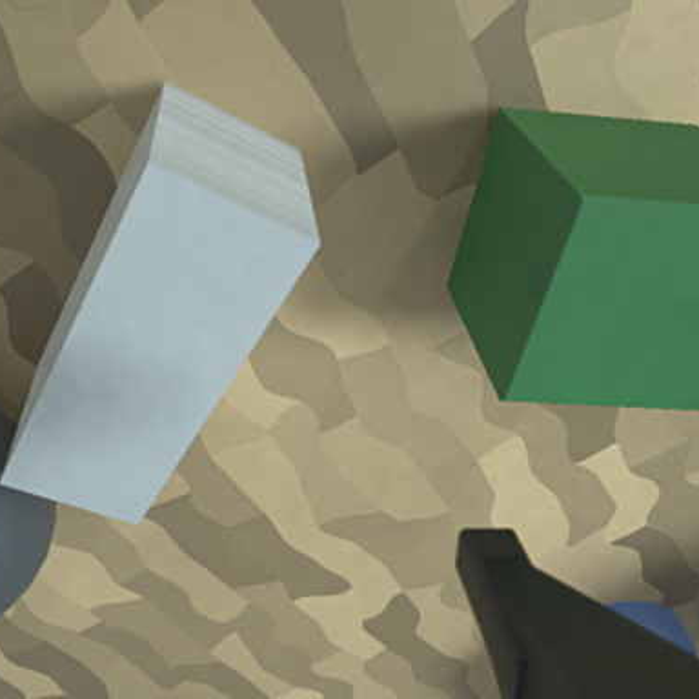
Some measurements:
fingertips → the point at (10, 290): 0.11 m
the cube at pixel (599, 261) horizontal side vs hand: Right
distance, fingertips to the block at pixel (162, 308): 0.05 m
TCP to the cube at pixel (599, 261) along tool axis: 0.04 m
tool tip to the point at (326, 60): 0.11 m
